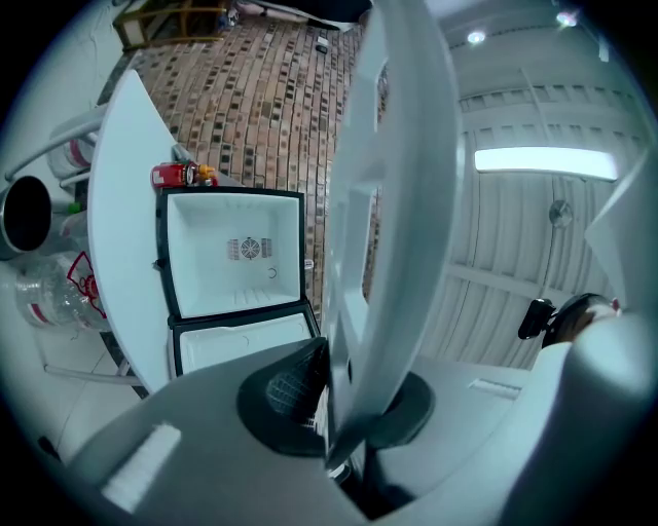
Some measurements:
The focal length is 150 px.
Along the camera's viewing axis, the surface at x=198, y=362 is 0.288 meters out.
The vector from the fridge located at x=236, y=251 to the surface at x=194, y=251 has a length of 0.176 meters.
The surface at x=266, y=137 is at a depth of 0.676 meters.
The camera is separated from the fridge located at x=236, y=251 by 0.607 meters.
